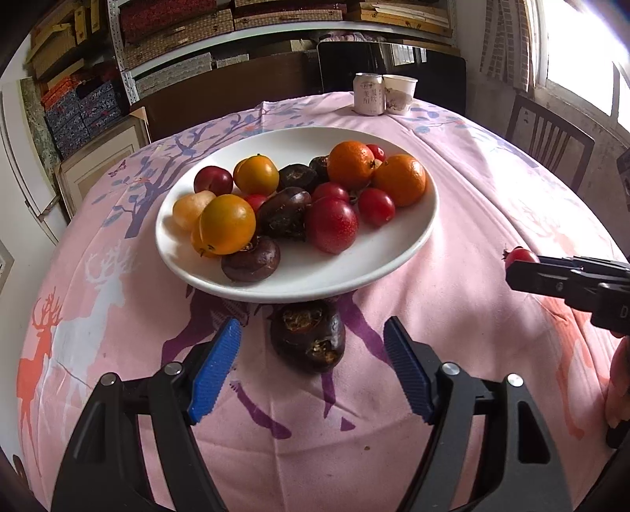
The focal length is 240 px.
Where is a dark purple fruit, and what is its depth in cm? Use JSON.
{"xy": [307, 331], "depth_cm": 12.6}
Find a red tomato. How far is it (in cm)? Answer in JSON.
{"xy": [377, 208], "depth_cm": 17.8}
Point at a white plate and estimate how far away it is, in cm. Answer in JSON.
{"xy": [307, 274], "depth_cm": 16.6}
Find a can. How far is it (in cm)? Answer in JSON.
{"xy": [368, 86], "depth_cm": 37.6}
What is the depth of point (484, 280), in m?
0.154
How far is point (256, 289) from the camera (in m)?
0.152
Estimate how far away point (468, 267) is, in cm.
16.5
